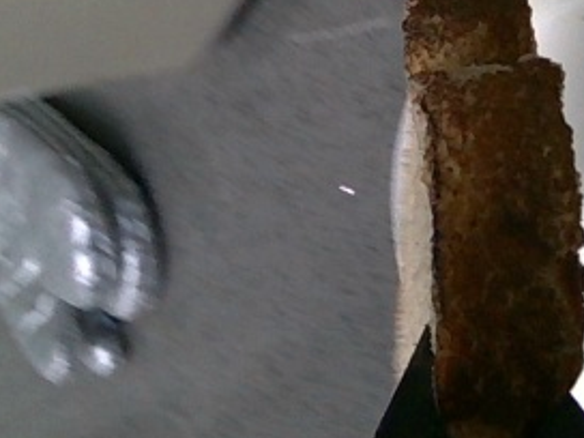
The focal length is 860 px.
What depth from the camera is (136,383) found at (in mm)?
557

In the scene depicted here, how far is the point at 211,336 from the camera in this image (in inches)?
18.49

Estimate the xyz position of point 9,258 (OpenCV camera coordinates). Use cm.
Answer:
(-17.5, 2.4, 55.5)

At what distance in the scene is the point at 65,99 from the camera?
527mm

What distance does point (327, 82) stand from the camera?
0.34m

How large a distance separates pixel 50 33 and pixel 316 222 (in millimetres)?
138

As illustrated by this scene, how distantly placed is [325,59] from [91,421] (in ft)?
1.27

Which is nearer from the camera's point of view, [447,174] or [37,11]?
[447,174]

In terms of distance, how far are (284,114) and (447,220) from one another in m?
0.29

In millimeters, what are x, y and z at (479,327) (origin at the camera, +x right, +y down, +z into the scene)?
(17, 10, 78)

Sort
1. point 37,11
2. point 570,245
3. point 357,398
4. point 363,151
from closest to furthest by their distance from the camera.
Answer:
1. point 570,245
2. point 37,11
3. point 363,151
4. point 357,398

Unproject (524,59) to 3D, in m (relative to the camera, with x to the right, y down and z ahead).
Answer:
(0.024, -0.017, 0.087)

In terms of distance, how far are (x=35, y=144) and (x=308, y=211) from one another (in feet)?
0.60

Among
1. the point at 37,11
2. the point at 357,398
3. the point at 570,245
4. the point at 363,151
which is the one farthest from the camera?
the point at 357,398

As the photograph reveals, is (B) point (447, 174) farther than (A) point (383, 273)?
No

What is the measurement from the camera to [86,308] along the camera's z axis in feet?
1.72

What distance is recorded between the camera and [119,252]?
46.4cm

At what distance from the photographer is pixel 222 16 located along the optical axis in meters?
0.34

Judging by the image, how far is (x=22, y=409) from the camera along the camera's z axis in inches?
28.92

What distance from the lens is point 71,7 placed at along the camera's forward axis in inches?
11.29

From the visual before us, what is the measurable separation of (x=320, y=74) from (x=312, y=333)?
4.86 inches

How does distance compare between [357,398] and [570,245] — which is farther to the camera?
[357,398]

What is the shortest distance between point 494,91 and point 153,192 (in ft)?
1.33
